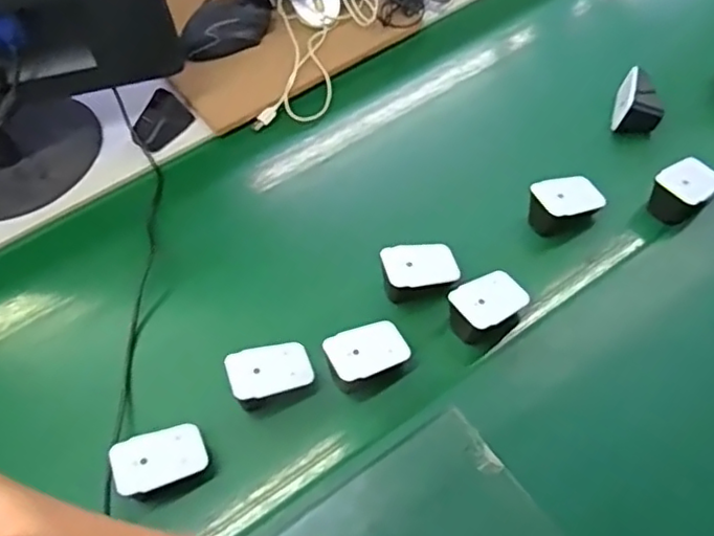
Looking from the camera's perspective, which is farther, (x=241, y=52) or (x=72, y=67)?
(x=241, y=52)

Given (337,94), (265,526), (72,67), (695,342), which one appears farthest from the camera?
(337,94)

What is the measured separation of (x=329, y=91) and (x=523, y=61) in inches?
9.41

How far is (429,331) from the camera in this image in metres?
0.575

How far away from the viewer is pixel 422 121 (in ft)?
2.421

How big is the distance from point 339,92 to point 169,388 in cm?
39.9

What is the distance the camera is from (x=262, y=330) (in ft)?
1.975

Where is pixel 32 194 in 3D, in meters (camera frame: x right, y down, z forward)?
(-0.355, -0.081, 0.700)

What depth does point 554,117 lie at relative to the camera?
72.5 cm

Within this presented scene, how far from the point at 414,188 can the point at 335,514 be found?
35.9 centimetres

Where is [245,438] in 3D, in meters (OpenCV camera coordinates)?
(-0.094, 0.144, 0.541)

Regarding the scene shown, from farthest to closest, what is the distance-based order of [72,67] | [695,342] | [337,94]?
[337,94], [72,67], [695,342]

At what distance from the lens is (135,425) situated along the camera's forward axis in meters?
0.546

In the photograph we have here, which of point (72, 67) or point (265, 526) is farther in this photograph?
point (72, 67)

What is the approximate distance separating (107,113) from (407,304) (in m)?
0.446

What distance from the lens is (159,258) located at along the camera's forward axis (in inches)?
24.90

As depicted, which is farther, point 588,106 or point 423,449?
point 588,106

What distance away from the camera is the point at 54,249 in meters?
0.671

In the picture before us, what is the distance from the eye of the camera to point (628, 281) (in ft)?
1.978

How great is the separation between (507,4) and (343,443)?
60.7 cm

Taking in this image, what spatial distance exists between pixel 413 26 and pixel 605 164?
0.301m

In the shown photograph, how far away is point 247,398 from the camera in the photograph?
519 millimetres

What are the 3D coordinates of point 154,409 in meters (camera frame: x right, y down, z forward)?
(-0.176, 0.124, 0.557)
